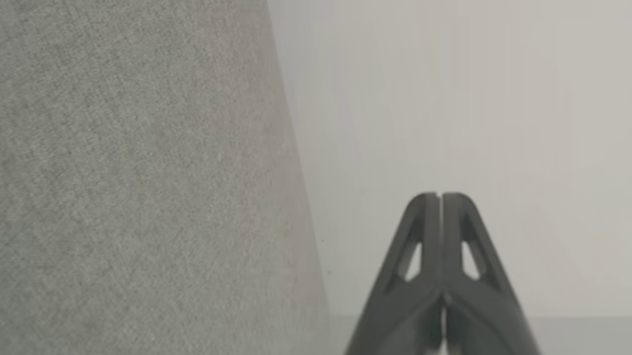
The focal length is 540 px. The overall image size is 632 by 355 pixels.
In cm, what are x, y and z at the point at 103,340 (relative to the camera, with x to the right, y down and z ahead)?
(-7.8, 6.1, 23.7)

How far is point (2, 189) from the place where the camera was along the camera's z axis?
19.1cm

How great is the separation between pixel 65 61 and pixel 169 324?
0.429 ft

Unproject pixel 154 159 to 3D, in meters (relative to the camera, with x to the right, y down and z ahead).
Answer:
(-0.069, -0.009, 0.264)

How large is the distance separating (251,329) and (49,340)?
18.0 centimetres

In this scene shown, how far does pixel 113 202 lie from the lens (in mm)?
239

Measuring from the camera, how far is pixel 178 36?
28.2 cm

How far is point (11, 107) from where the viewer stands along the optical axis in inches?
7.62

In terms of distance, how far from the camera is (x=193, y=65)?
0.297 meters

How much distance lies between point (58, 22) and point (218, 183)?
135mm

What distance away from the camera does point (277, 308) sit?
1.412 ft

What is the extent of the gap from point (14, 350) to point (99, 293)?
0.125 feet

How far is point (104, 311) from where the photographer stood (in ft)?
0.776

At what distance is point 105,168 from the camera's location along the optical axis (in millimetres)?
234

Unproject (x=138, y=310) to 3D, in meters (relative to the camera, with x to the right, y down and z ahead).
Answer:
(-0.071, 0.055, 0.257)

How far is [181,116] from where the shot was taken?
0.932ft
